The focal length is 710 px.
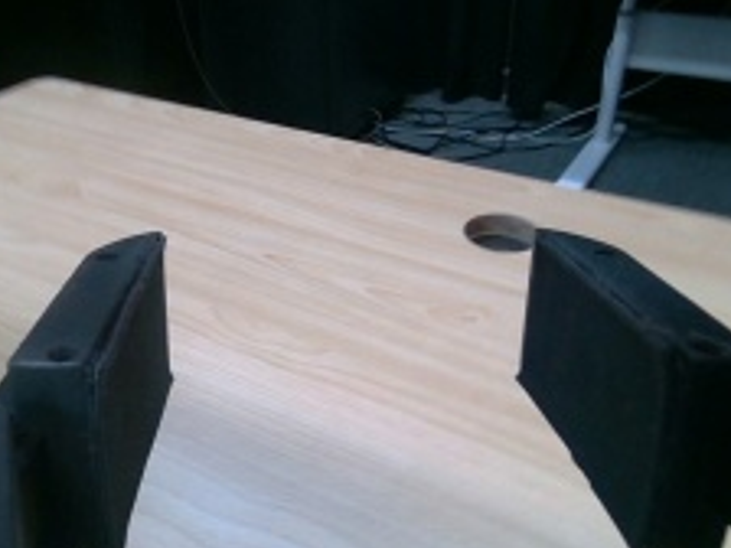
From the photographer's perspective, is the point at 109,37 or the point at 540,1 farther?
the point at 540,1

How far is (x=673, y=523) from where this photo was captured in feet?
0.26

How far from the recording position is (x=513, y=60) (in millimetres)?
2182

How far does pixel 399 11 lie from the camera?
199.9 cm

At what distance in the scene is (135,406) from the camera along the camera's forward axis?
0.08 metres

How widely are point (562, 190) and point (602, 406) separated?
466 millimetres

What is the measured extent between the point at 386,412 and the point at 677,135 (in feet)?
6.64

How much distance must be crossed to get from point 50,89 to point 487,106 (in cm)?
180.0

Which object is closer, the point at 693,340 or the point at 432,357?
the point at 693,340

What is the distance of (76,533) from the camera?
0.226 ft

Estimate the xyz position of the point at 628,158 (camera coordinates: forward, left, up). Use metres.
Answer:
(2.006, -0.707, 0.319)

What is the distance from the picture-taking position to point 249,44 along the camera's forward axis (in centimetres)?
165.8

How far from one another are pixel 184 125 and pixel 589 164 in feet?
4.91

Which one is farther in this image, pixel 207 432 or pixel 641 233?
pixel 641 233

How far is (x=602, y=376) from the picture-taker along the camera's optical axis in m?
0.09

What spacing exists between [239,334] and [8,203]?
0.803 ft

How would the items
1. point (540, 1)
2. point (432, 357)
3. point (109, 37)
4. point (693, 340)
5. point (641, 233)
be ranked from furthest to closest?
point (540, 1), point (109, 37), point (641, 233), point (432, 357), point (693, 340)

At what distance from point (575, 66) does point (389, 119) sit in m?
0.56

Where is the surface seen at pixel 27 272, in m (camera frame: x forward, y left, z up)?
(0.434, 0.218, 0.001)

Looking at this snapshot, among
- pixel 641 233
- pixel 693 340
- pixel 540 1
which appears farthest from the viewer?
pixel 540 1

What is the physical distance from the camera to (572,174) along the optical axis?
1.88 meters

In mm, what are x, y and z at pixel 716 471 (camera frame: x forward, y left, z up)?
(76, -35, -20)

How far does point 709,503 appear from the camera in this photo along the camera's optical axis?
0.08m
